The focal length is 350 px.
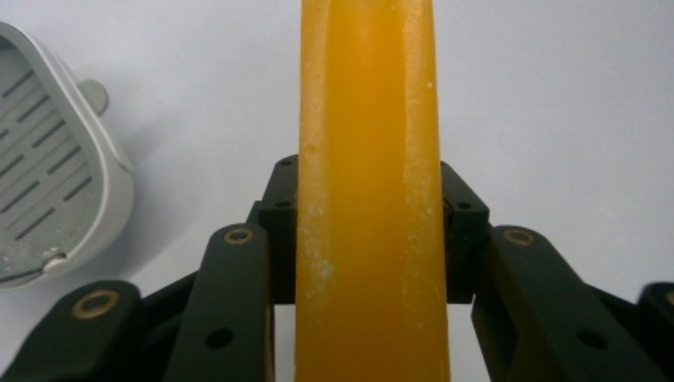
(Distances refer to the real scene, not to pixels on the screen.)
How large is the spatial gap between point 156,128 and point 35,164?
2.47 inches

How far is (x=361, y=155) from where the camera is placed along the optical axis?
76mm

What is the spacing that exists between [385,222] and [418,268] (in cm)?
1.2

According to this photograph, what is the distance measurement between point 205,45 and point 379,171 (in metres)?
0.20

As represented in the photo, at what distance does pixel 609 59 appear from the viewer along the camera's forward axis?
24.5 centimetres

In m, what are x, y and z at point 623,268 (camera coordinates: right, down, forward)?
(0.179, 0.048, 0.214)

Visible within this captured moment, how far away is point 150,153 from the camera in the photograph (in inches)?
8.20

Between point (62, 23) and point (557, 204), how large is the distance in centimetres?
34.2

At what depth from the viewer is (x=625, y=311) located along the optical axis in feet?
0.22

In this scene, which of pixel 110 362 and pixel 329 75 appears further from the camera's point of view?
pixel 329 75

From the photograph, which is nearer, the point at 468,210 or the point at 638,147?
the point at 468,210

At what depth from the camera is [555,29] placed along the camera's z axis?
248mm

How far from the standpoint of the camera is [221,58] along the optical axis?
0.23 metres

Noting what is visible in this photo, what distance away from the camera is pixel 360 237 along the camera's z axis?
7.3cm

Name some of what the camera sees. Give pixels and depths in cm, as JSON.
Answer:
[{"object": "orange bar", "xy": [369, 191], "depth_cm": 7.5}]

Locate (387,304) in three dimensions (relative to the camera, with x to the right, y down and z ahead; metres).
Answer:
(0.010, 0.023, 0.071)

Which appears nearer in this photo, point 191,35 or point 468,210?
point 468,210

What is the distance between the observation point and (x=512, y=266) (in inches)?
2.61
